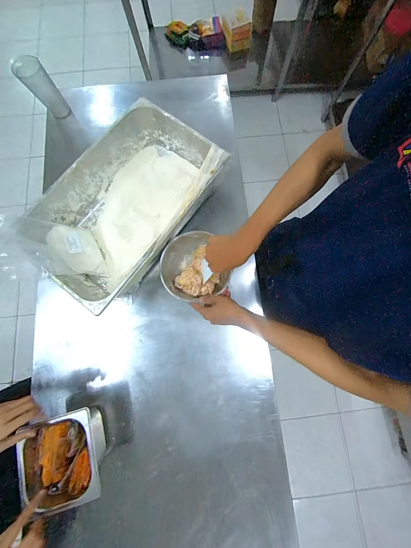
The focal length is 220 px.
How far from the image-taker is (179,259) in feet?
2.167

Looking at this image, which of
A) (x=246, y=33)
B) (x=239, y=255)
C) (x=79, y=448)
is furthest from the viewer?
(x=246, y=33)

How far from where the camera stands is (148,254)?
53.4 centimetres

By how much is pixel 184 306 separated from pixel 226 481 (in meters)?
0.458

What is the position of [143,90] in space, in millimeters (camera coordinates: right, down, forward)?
(-233, -709, 776)

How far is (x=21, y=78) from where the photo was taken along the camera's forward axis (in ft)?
2.106

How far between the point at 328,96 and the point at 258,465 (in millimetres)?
2299

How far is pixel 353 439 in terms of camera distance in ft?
5.466

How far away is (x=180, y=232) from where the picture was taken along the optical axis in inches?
26.80

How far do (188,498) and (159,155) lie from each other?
3.264ft

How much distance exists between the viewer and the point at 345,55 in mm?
1361

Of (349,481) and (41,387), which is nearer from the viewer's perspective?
(41,387)

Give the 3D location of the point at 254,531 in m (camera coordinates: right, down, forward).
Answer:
(0.126, 0.632, 0.596)

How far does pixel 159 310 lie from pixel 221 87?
83.0 cm

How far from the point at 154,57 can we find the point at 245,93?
89.8 cm

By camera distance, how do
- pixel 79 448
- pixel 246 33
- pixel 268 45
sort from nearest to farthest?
pixel 79 448 < pixel 246 33 < pixel 268 45

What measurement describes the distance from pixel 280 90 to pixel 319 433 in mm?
2702

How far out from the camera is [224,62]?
5.508 feet

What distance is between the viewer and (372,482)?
5.049 feet

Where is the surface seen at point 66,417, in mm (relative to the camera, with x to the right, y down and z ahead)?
(-308, 313, 537)

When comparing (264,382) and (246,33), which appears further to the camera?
(246,33)

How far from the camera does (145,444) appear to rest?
61.6 cm

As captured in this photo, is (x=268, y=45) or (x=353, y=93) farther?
(x=268, y=45)
